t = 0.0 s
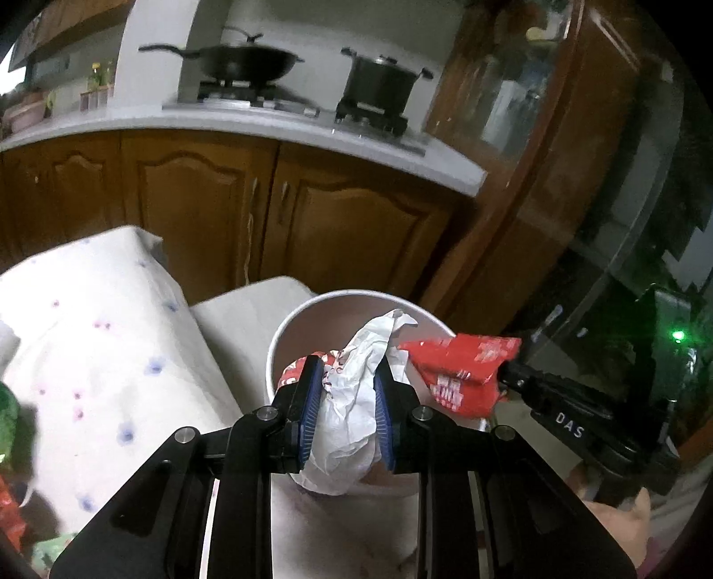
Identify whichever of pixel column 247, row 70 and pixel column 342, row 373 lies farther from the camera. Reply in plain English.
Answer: Between pixel column 247, row 70 and pixel column 342, row 373, the greater distance from the camera belongs to pixel column 247, row 70.
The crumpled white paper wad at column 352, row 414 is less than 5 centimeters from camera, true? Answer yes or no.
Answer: No
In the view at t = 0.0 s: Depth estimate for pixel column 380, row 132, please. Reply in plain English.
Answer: The camera depth at pixel column 380, row 132 is 69.0 centimeters.
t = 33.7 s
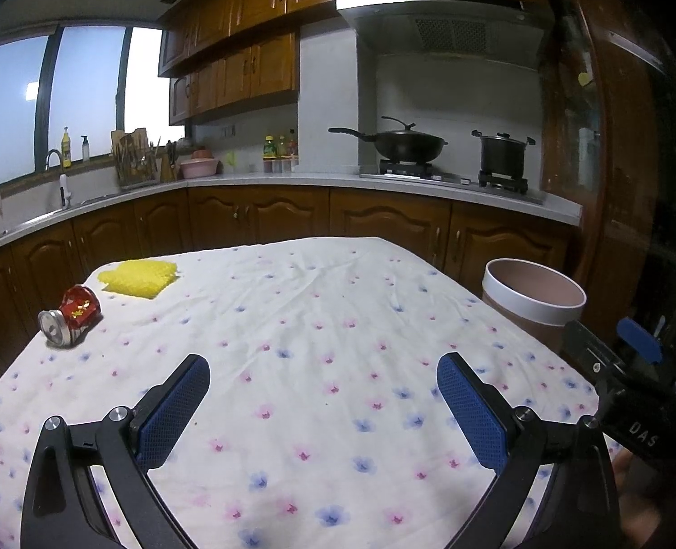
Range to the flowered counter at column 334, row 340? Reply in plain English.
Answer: Along the camera's viewing axis, the flowered counter at column 334, row 340 is 28.7 centimeters out.
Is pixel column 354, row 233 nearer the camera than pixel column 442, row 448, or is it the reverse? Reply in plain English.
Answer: Out of pixel column 354, row 233 and pixel column 442, row 448, closest to the camera is pixel column 442, row 448.
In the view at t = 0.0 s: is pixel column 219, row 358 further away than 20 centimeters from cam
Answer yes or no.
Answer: Yes
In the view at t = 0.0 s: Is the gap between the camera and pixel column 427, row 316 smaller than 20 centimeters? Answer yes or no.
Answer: No
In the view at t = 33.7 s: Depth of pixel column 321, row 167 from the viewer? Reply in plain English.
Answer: The picture puts pixel column 321, row 167 at a depth of 133.4 centimeters.
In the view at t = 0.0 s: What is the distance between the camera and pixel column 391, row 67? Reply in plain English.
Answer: Pixel column 391, row 67 lies at roughly 57.3 centimeters from the camera.
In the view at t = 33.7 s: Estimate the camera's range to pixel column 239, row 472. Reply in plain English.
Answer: The depth of pixel column 239, row 472 is 14.1 centimeters.
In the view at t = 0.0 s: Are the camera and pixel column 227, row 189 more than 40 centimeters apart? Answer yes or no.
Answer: Yes
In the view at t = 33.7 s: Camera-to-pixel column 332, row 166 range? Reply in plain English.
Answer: Measured from the camera, pixel column 332, row 166 is 130.6 centimeters away.
